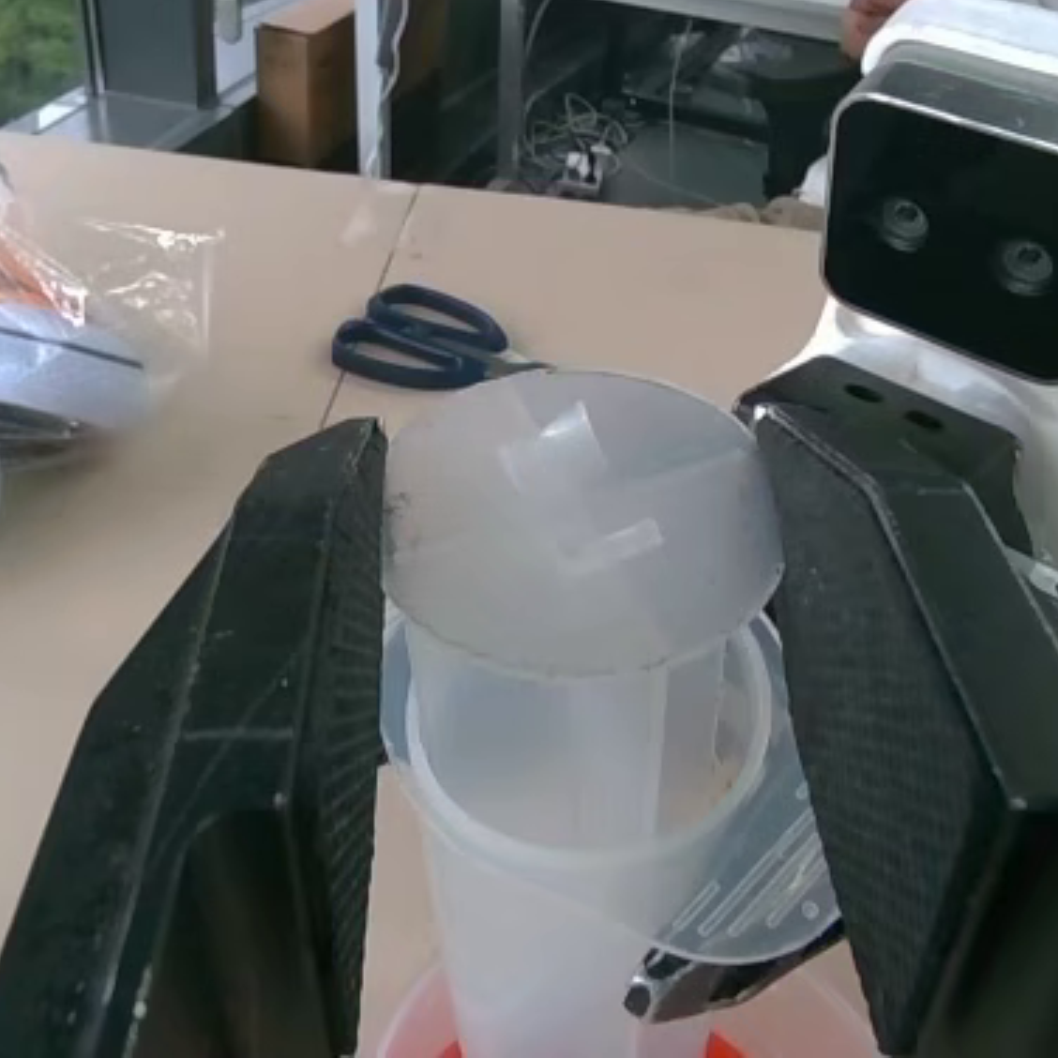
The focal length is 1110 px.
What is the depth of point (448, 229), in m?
0.628
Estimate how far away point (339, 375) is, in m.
0.503
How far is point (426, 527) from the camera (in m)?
0.109
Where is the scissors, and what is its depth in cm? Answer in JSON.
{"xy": [420, 339], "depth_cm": 51.8}
